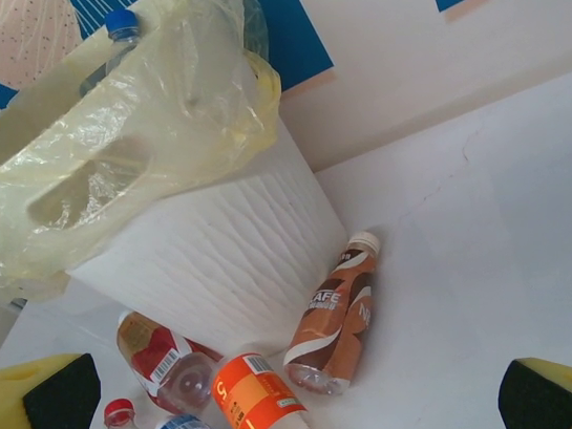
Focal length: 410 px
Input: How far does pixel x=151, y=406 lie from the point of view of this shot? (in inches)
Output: about 18.4 in
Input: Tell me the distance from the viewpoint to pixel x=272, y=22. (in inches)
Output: about 18.0 in
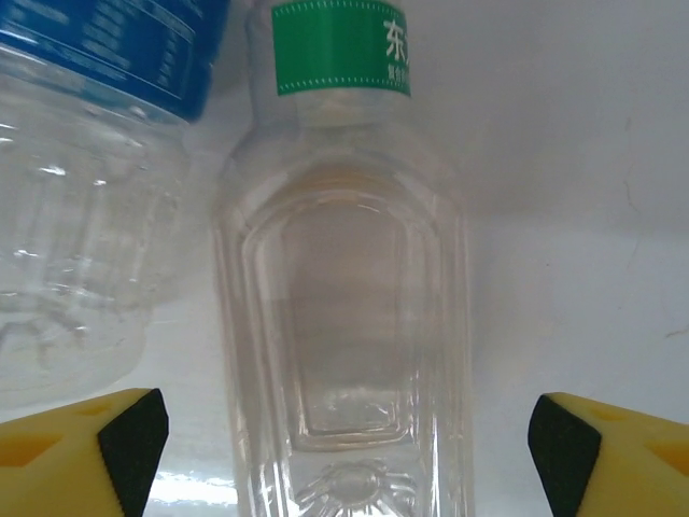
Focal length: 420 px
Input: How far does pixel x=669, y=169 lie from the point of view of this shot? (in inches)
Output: about 5.5 in
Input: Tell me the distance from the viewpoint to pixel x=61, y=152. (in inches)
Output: about 5.3 in
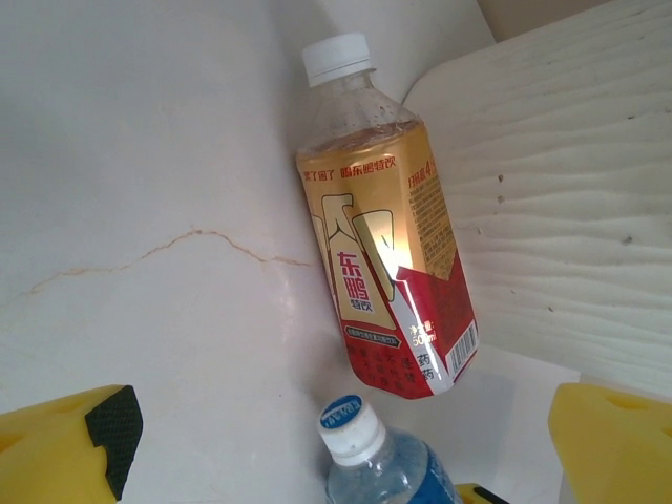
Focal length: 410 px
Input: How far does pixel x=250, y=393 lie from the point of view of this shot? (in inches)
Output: about 8.0 in
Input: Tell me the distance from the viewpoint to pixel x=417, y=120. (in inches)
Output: about 7.5 in
